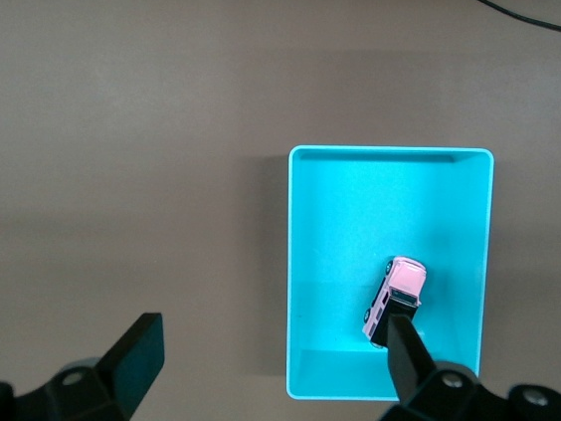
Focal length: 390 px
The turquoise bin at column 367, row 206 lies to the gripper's right.
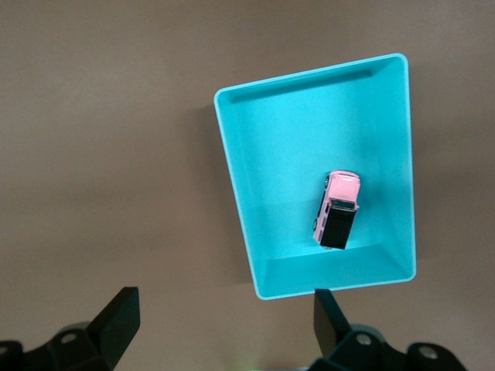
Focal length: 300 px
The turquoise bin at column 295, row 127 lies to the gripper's right.
